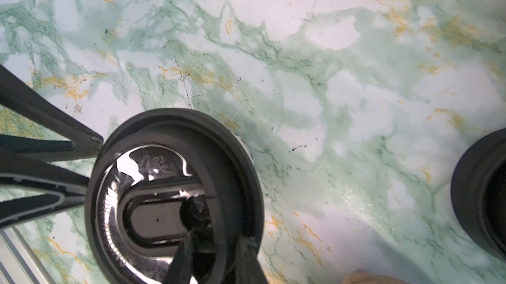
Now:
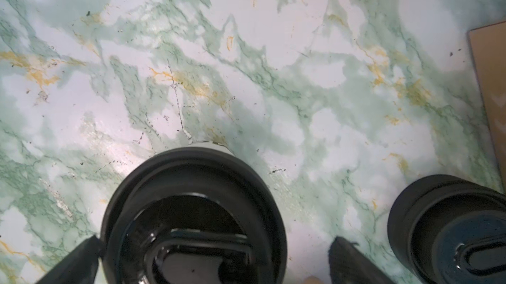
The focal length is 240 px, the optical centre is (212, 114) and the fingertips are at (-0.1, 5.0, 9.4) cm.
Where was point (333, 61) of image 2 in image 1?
[341, 19]
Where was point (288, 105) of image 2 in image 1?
[298, 76]
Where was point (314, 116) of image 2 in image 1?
[329, 82]
